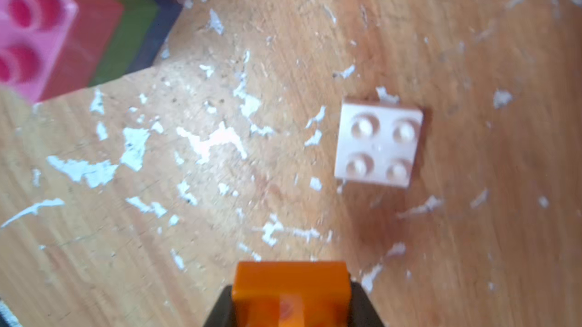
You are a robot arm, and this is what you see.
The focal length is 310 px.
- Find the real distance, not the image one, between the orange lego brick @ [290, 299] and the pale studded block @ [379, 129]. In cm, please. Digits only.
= 7.0
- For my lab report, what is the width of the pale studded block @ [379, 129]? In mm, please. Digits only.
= 32
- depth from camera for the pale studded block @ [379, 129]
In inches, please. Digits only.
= 4.9
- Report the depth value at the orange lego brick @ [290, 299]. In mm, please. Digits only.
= 81
